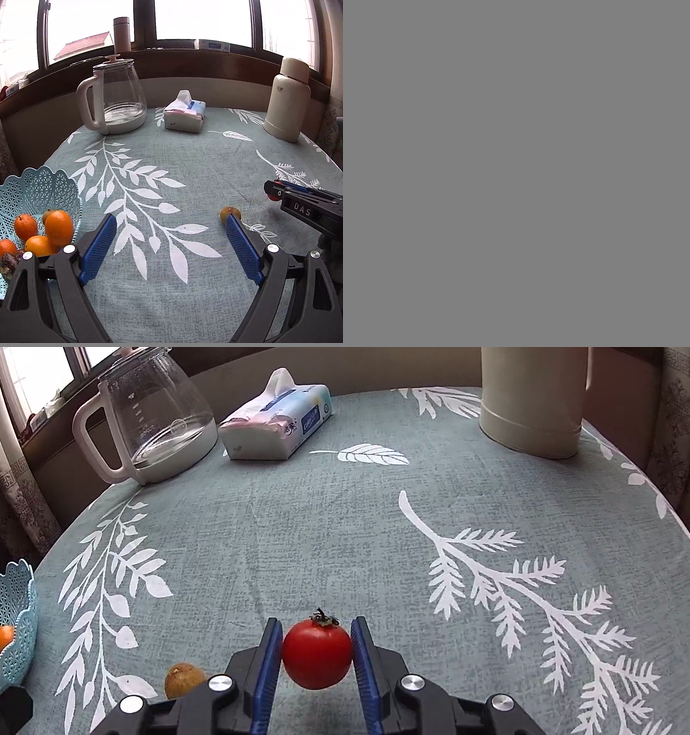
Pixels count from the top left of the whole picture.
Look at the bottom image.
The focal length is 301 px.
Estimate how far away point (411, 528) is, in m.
0.20
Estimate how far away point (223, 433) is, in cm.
32.8
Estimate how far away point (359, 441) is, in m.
0.31
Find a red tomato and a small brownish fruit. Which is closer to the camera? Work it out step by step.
Red tomato: at (316, 657), depth ≈ 10.8 cm
Small brownish fruit: at (184, 679), depth ≈ 13.3 cm
Comparison: 10.8 < 13.3
Closer to the camera: red tomato
